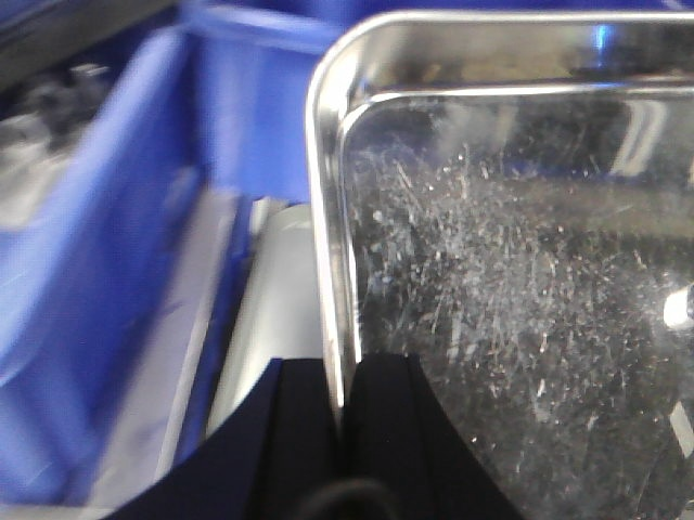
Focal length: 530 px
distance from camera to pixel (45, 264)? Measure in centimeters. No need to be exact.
It's about 23 centimeters away.

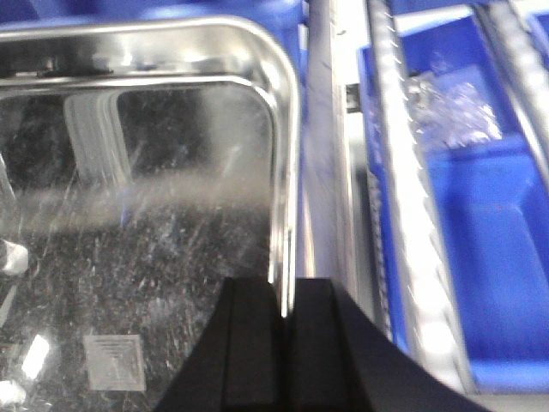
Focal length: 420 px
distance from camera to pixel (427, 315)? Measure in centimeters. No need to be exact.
It's about 32 centimeters away.

